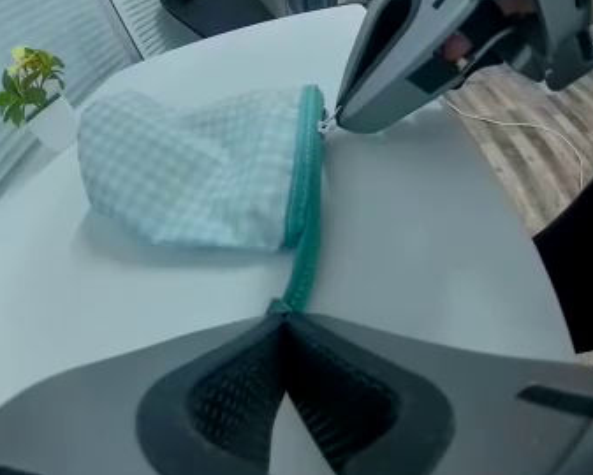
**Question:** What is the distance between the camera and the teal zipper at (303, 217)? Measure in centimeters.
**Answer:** 13.4 centimeters.

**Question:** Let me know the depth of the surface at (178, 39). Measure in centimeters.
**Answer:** Roughly 77.3 centimeters from the viewpoint.

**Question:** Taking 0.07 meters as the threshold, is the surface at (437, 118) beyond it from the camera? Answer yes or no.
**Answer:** yes

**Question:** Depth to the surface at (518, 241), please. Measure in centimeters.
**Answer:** Close to 11.3 centimeters.

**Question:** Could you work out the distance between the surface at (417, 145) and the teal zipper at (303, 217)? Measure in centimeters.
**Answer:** My estimate is 9.5 centimeters.

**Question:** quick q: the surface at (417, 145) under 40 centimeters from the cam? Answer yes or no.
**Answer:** yes

